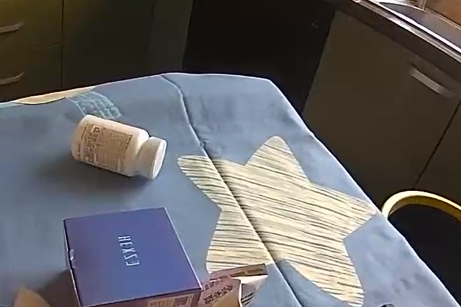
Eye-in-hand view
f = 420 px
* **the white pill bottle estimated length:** 0.09 m
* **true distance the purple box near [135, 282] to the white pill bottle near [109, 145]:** 0.17 m
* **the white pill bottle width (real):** 0.04 m
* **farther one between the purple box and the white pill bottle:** The white pill bottle
